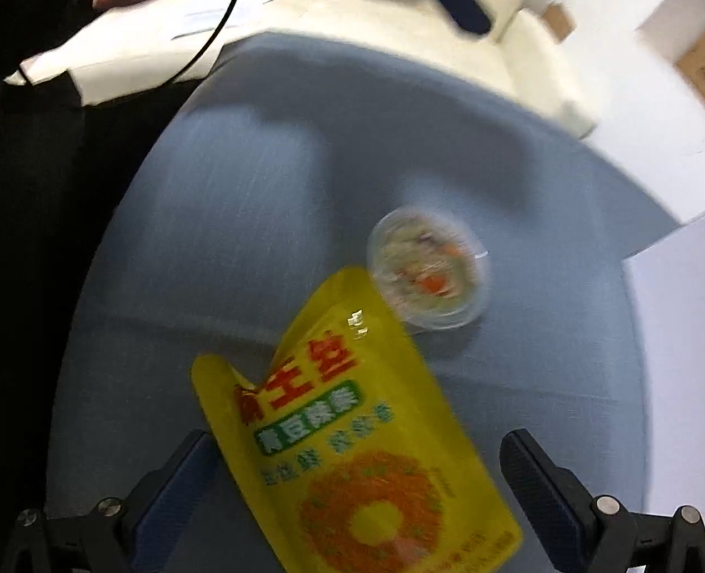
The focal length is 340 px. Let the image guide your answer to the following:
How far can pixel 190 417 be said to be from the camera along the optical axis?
0.105 meters

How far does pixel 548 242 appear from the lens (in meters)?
0.171

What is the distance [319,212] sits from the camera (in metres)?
0.145

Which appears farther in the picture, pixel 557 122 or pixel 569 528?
pixel 557 122

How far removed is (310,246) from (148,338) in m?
0.074

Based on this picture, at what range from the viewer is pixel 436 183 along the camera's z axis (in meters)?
0.165

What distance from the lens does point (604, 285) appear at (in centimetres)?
17.3

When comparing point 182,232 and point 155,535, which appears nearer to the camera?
point 155,535

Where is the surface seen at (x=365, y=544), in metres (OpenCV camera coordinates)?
(0.004, 0.073, 0.077)

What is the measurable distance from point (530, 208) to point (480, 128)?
2.47 inches

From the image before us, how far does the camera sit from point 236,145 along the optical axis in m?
0.151

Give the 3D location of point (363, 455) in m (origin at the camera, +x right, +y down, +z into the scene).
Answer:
(0.003, 0.046, 0.086)

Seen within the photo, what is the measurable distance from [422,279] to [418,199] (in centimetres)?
6.4

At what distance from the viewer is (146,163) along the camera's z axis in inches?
5.50

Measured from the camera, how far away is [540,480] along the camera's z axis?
7.1cm

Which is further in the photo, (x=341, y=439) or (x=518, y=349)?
(x=518, y=349)

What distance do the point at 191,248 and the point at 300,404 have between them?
0.080 meters

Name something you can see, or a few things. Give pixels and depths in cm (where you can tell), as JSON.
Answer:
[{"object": "yellow snack pouch", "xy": [356, 463], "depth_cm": 8.5}, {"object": "small clear jelly cup", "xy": [428, 265]}]
